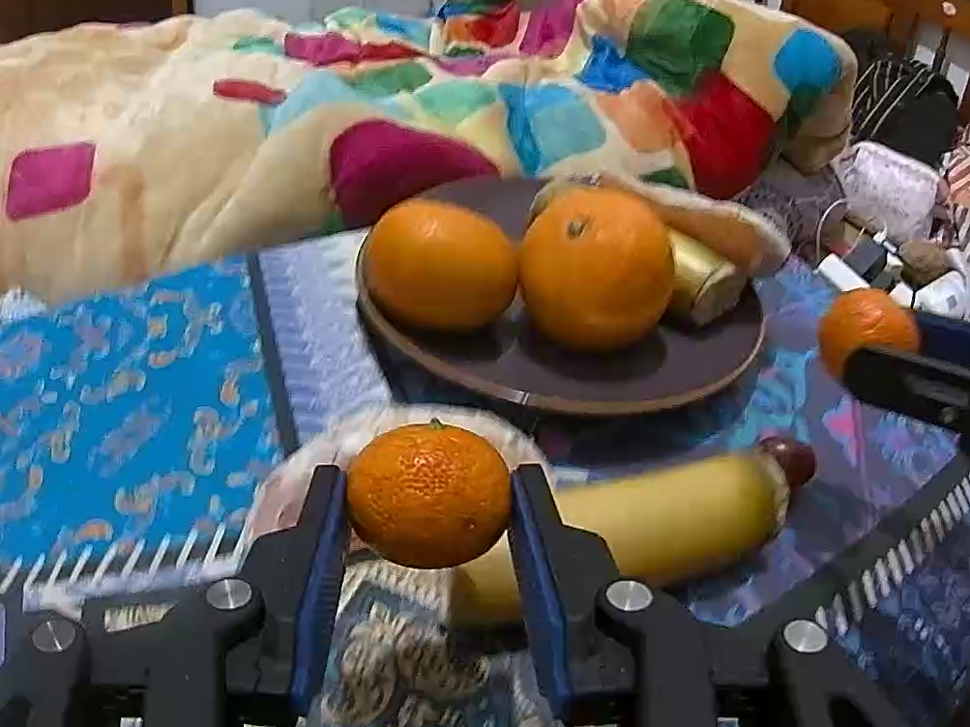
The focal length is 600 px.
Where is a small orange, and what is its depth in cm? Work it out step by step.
Location: (426, 487)
Endpoints: (346, 494), (510, 494)
Size in the image = 510 - 346 = 164 px
Actual size ≈ 3.1 cm
Distance from the camera = focal length · actual size / size in the image = 600 · 3.1 / 164 = 11.3 cm
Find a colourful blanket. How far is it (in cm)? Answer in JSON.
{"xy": [93, 156], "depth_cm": 46.1}
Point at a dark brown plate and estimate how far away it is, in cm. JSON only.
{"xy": [679, 365], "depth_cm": 23.7}
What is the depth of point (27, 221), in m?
0.428
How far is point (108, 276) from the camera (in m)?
0.424
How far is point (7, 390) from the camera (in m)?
0.226
